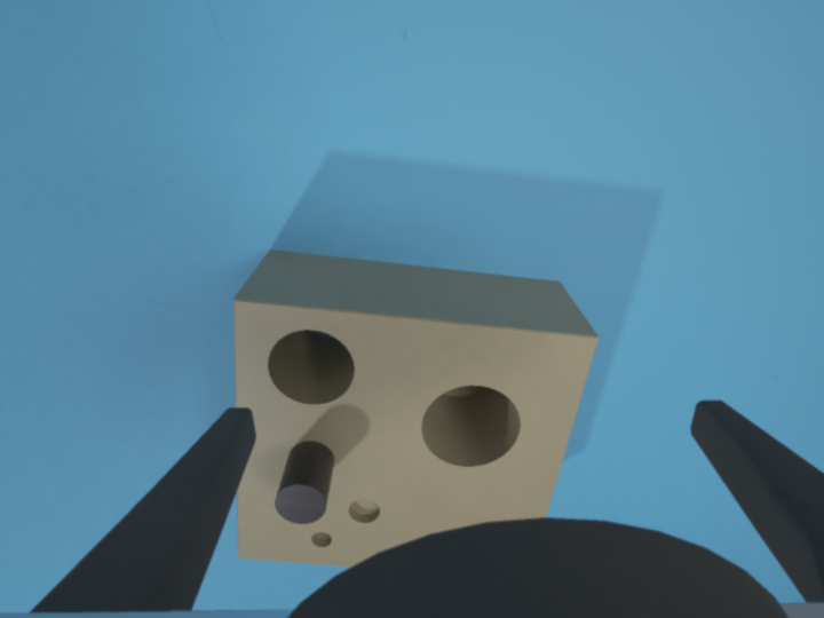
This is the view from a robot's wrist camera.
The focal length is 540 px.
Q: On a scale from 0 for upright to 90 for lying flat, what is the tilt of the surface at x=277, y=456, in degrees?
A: 90°
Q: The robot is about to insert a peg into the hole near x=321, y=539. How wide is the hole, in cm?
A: 0.8 cm
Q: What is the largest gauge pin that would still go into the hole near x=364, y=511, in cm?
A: 1.1 cm
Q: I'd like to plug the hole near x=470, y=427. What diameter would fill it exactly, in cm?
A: 3.2 cm
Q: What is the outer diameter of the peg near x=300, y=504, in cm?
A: 1.6 cm
